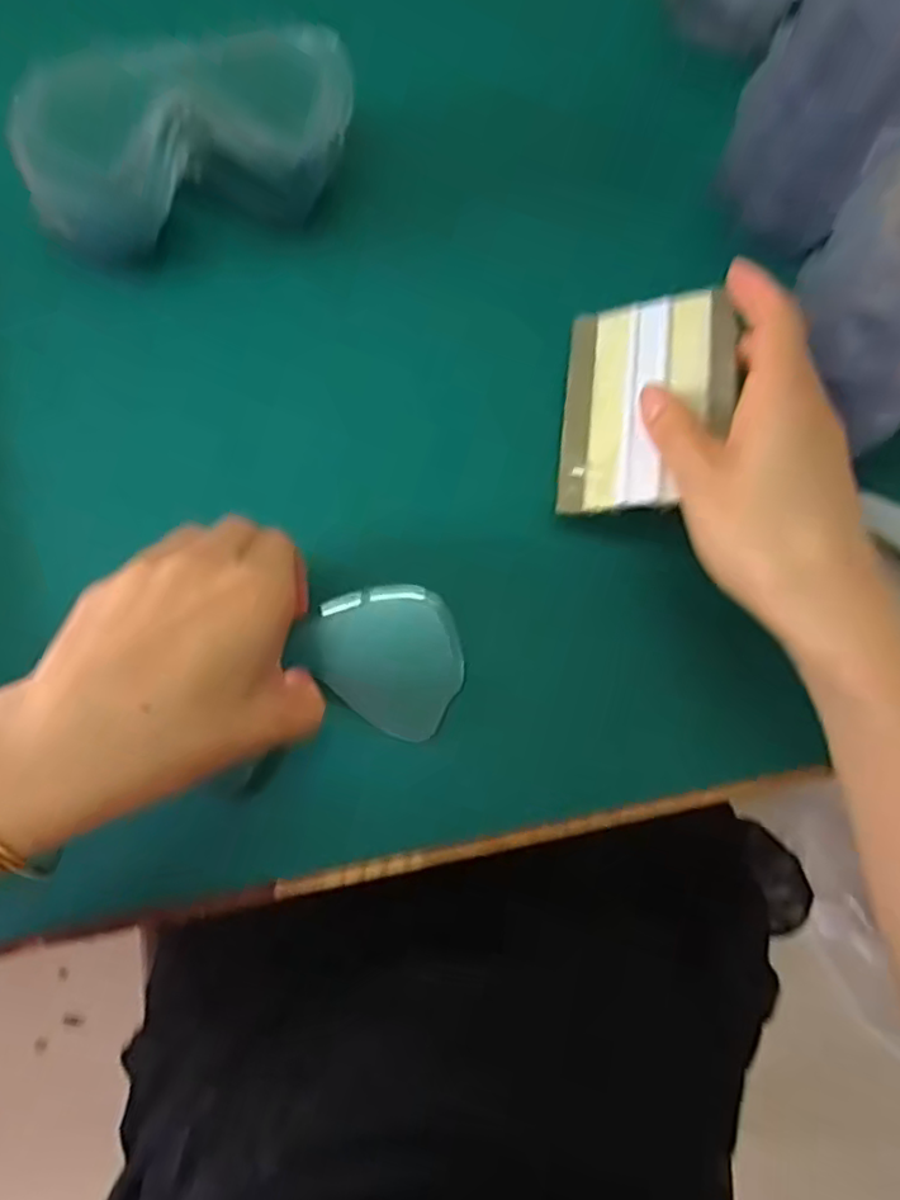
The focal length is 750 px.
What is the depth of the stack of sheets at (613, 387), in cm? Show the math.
Edges: (647, 301), (647, 508)
Physical size: about 9.2 cm
Size in the image = 508 - 301 = 207 px
Distance from the camera = focal length * physical size / size in the image = 750 * 9.2 / 207 = 33.3 cm
